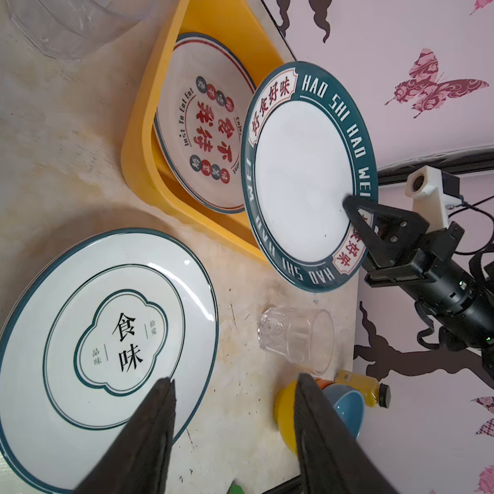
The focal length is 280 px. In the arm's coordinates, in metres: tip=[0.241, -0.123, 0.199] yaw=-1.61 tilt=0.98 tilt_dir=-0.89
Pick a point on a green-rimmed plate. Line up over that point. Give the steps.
Green-rimmed plate: pixel (303, 171)
Spot straight below the gripper: (55, 327)
Gap right in the image ≈ 0.177 m
Gap up in the image ≈ 0.131 m
Image right, in the arm's axes = (cos(yaw), sin(yaw)) = (cos(-1.61), sin(-1.61)) = (-0.039, -0.999)
Image up, in the arm's axes = (-sin(yaw), cos(yaw)) = (0.999, -0.039)
Move = gap right · image right + gap up · image up = 0.177 · (-0.039, -0.999) + 0.131 · (0.999, -0.039) = (0.124, -0.182) m
Target = tip + move = (0.241, -0.123) + (0.124, -0.182) = (0.365, -0.305) m
Length of the move = √(0.124² + (-0.182)²) = 0.220 m
Lined up to begin with (within 0.02 m)? 0.220 ≥ 0.02, so no
